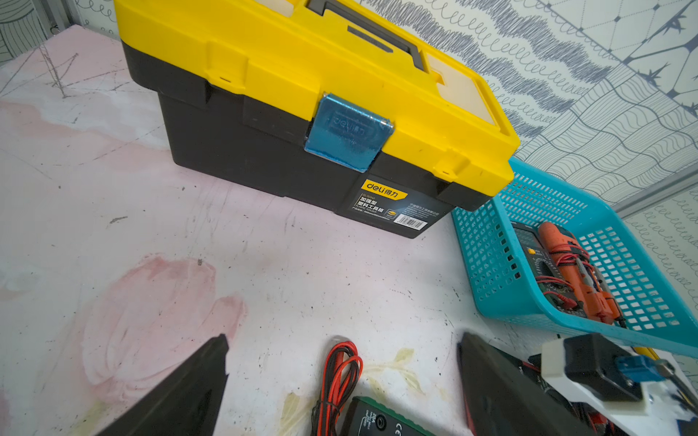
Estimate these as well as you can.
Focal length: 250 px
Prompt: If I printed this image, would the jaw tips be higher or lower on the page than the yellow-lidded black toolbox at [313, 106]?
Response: Lower

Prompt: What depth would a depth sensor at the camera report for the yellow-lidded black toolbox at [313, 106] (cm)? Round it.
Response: 20cm

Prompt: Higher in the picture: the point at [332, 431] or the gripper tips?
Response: The gripper tips

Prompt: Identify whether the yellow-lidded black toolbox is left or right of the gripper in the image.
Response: Left

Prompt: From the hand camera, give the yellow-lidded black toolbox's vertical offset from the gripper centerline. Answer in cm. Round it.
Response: Up by 7cm

